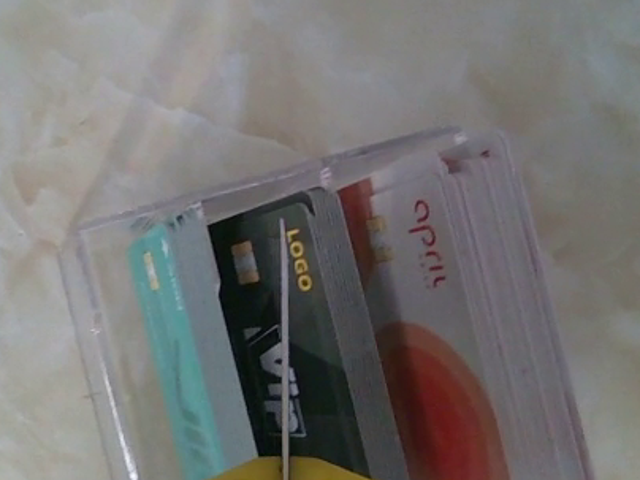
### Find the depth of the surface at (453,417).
14.1 cm from the camera.

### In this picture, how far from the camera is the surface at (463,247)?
Somewhere near 13.2 cm.

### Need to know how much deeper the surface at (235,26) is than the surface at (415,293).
The surface at (235,26) sits 6.6 cm further back.

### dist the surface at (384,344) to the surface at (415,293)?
~2.0 cm

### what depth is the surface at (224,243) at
Looks like 17.0 cm.

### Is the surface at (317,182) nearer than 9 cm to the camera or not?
no

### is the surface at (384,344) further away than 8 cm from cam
yes

